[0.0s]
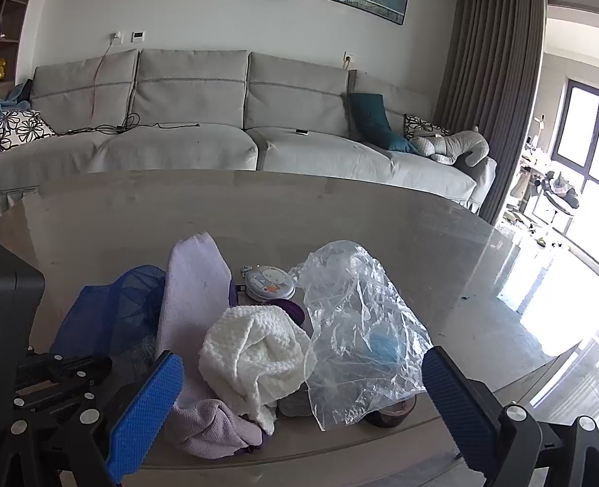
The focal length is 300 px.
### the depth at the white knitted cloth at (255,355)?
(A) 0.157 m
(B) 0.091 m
A

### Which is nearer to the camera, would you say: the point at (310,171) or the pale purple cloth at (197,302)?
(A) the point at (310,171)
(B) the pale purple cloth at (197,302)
B

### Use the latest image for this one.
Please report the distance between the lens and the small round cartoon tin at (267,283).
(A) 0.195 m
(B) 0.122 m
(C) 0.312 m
C

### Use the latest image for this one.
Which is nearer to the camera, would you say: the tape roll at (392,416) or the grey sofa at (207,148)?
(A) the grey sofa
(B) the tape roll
B

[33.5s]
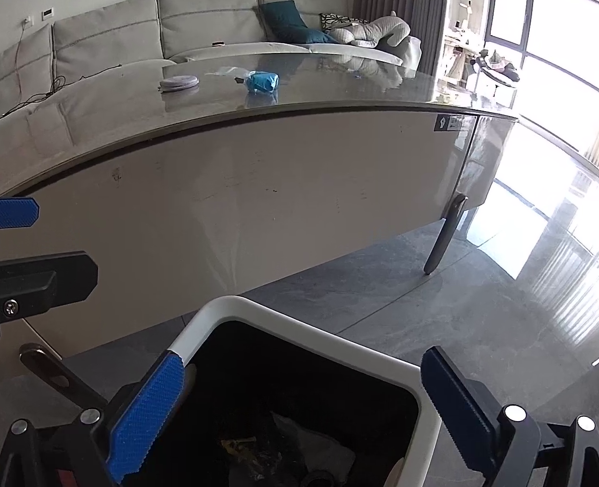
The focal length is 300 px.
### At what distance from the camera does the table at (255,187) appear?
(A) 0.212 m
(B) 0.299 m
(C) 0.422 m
B

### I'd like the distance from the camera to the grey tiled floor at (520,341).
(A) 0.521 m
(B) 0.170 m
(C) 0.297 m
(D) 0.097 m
A

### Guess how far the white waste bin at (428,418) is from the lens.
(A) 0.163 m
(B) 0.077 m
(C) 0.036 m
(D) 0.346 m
A

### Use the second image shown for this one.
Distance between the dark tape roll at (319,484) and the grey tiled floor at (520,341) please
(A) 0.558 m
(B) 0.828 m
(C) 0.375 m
A

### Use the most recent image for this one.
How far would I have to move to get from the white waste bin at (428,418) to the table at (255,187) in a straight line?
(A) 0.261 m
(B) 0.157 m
A

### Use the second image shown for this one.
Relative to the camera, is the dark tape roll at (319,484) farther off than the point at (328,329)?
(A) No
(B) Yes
A

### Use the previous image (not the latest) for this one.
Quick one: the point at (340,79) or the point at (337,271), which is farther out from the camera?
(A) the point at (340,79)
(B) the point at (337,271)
A

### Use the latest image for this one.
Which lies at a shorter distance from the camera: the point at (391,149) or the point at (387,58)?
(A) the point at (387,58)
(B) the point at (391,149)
B

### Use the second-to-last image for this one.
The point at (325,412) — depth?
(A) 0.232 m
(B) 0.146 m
B

